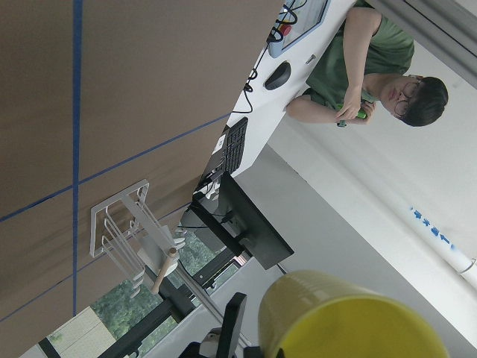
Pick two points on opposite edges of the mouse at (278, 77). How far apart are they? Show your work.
Real size ≈ 10.2 cm
Endpoints: (268, 90), (290, 65)
Size in the image = √((290 − 268)² + (90 − 65)²) = 33 px
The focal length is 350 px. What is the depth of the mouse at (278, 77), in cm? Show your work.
Distance from the camera = focal length × real size ÷ size in the image = 350 × 10.2 ÷ 33 = 108.2 cm
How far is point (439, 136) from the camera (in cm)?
237.6
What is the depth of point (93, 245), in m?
0.793
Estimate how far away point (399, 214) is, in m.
2.462
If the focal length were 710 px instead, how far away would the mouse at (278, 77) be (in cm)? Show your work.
Distance from the camera = focal length × real size ÷ size in the image = 710 × 10.2 ÷ 33 = 219.5 cm
